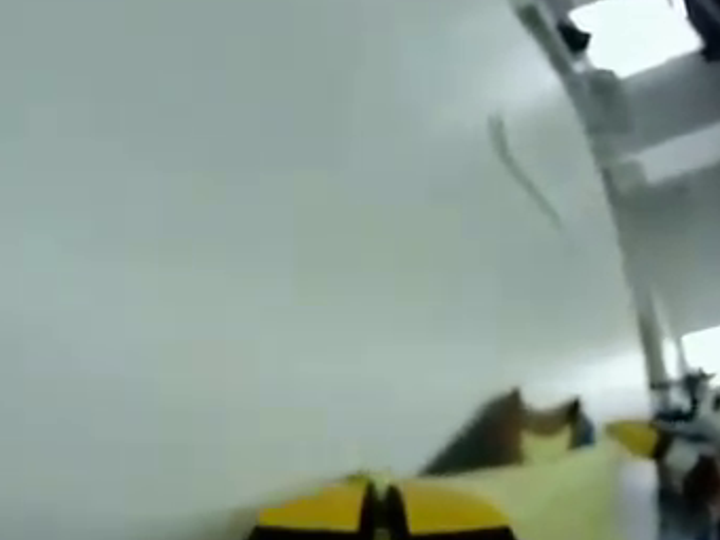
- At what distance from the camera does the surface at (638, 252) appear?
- Roughly 425.5 centimetres.
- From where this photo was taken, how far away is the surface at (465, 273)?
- 22.7 centimetres.
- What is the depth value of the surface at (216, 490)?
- About 9.4 centimetres.
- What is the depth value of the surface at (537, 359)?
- Roughly 27.9 centimetres.
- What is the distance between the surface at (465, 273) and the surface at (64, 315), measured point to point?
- Close to 18.8 centimetres.
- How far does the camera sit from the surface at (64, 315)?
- Maybe 8.0 centimetres.
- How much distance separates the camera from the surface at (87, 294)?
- The depth is 8.5 centimetres.
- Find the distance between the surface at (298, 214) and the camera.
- It's about 14.4 centimetres away.
